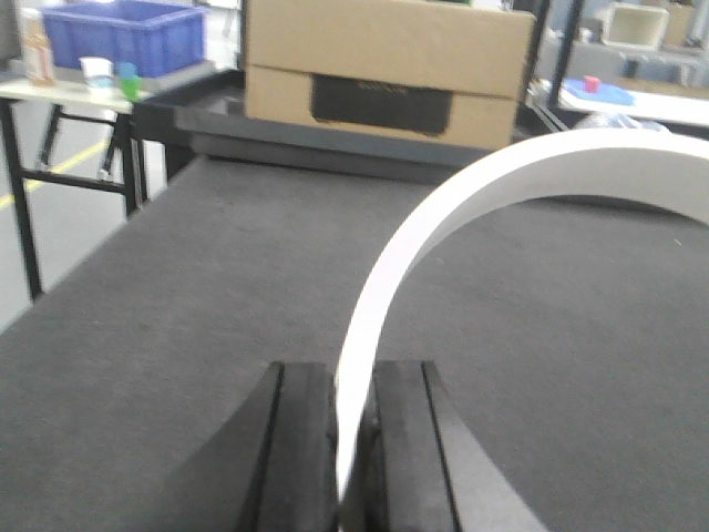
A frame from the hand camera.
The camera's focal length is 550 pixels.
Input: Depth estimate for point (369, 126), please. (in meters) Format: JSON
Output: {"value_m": 0.933}
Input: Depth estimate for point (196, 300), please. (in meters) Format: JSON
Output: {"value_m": 0.574}
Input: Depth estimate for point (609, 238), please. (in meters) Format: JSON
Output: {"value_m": 0.825}
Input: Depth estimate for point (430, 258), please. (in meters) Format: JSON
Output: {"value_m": 0.706}
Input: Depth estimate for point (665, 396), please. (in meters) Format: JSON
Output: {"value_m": 0.515}
